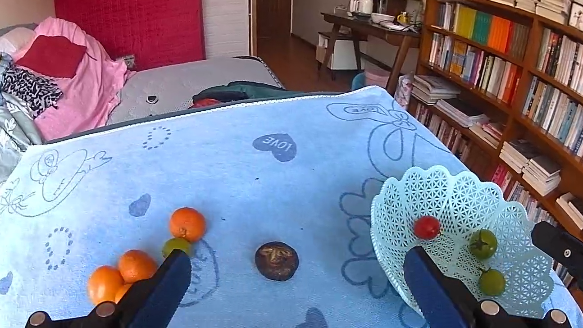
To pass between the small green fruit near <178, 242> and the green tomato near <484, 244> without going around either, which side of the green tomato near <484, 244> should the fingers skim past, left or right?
left
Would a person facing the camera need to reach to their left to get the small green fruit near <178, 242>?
no
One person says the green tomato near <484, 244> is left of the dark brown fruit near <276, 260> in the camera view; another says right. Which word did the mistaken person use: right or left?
left
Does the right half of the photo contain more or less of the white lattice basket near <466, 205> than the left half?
more
